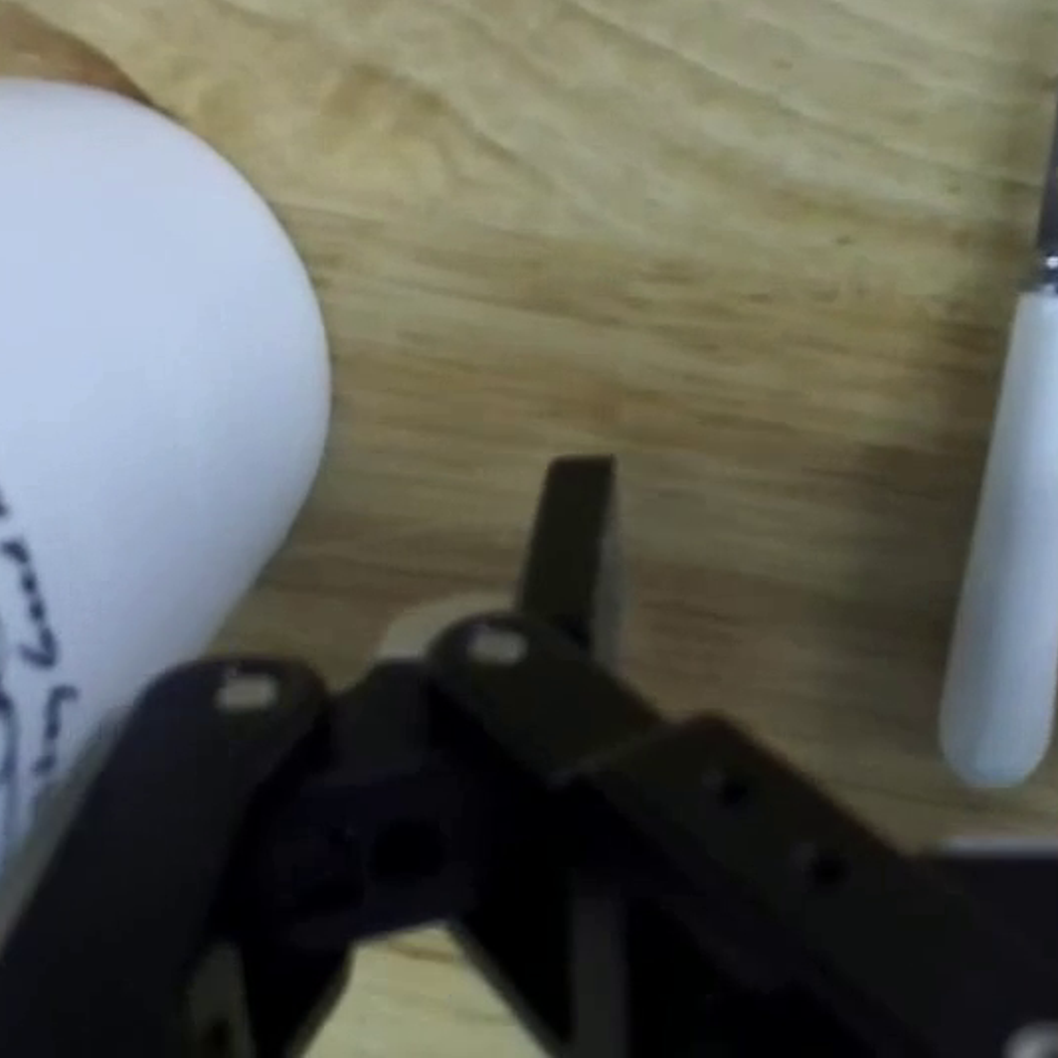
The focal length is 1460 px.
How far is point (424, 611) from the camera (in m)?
0.181
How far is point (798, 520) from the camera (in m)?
0.177
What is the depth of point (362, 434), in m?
0.179
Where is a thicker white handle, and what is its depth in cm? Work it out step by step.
Position in the image: (1011, 623)
Opposite edges: (988, 785), (1050, 296)
Span in pixels = √((1050 - 988)² + (785 - 296)²) = 493 px
True span ≈ 5.8 cm
Depth = focal length · true span / span in pixels = 1460 · 5.8 / 493 = 17.2 cm
